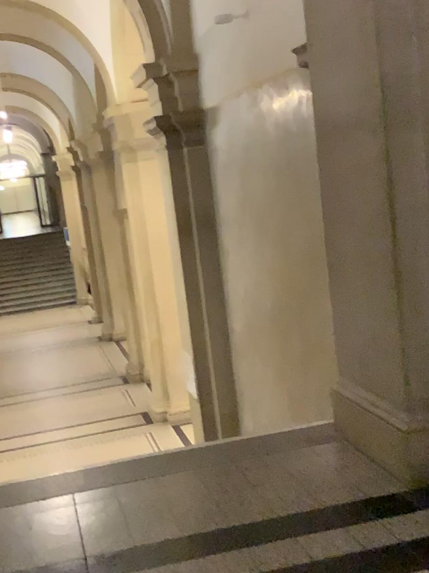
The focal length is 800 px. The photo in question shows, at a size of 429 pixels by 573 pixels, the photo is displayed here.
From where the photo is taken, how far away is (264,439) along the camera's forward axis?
431 centimetres

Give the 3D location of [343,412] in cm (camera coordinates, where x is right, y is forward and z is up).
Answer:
(65, 408, -63)

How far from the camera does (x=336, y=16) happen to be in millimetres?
3473

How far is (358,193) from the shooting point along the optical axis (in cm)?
361

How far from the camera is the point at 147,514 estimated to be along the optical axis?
136 inches

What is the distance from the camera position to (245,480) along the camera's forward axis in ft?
12.3

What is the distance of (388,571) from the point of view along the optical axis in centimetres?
280

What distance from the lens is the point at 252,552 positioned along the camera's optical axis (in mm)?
3044

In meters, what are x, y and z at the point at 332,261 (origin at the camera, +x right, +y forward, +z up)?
(0.57, 3.93, 0.12)

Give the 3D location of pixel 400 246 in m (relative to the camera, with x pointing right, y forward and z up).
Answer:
(0.77, 3.41, 0.17)

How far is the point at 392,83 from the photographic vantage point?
10.9ft

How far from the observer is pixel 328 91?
362 centimetres
